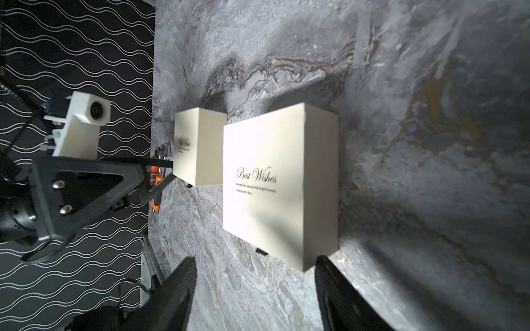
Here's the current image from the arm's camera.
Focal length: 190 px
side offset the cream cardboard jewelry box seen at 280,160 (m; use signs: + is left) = -0.012
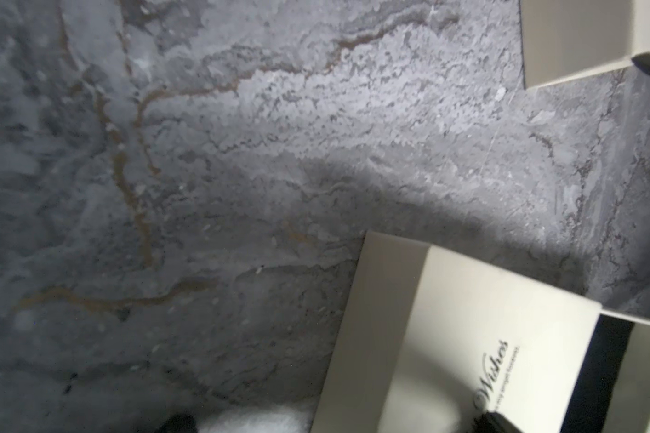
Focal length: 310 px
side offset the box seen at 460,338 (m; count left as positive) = -0.031
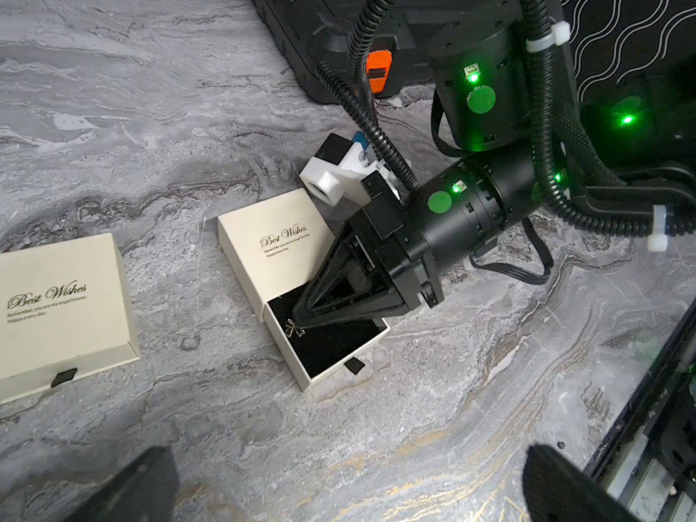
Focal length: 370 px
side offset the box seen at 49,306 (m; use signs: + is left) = +0.186
